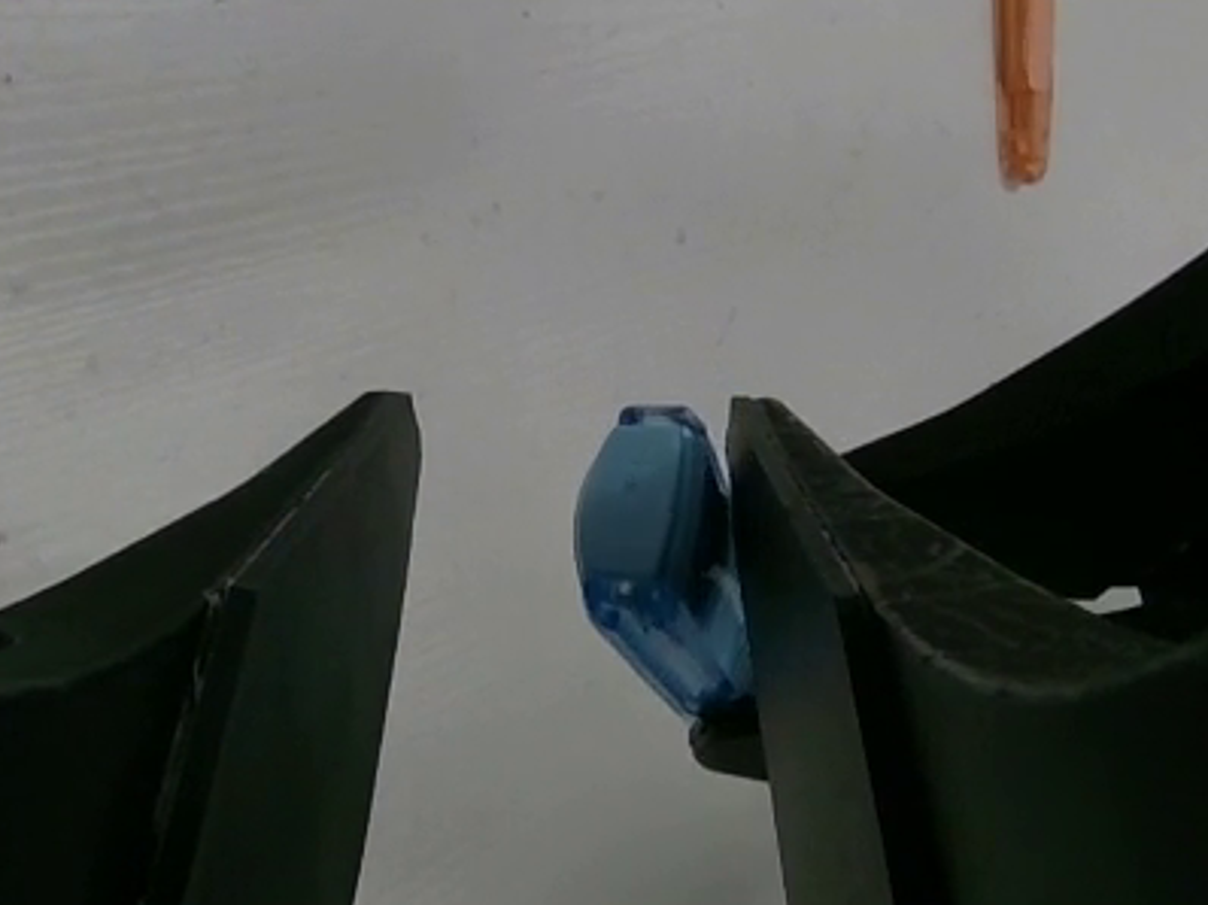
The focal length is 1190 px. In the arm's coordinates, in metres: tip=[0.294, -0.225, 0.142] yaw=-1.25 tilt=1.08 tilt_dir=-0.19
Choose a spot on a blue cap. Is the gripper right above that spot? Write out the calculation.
Blue cap: at (651, 520)
Where the gripper would land: (569, 416)
Offset right in the picture: about -0.002 m
Offset up in the picture: about -0.011 m
Picture right, in the arm's axes = (cos(yaw), sin(yaw)) = (cos(-1.25), sin(-1.25)) = (0.315, -0.949)
Picture up, in the arm's axes = (-sin(yaw), cos(yaw)) = (0.949, 0.315)
Move = offset right * picture right + offset up * picture up = -0.002 * (0.315, -0.949) + (-0.011) * (0.949, 0.315) = (-0.011, -0.002) m
Target = tip + move = (0.294, -0.225) + (-0.011, -0.002) = (0.283, -0.227) m
Length of the move = sqrt((-0.011)^2 + (-0.002)^2) = 0.011 m
Lined up (within 0.02 m)? 0.011 < 0.02, so yes
